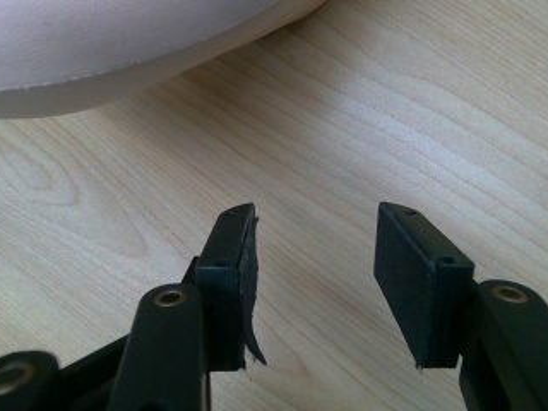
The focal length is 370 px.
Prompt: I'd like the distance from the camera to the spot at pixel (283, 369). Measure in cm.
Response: Somewhere near 14.4 cm.

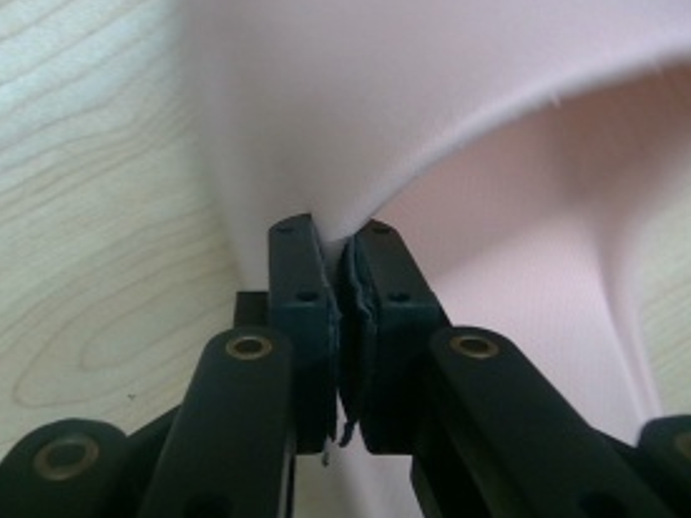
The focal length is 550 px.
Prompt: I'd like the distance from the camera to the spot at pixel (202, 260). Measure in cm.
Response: Somewhere near 15.9 cm.

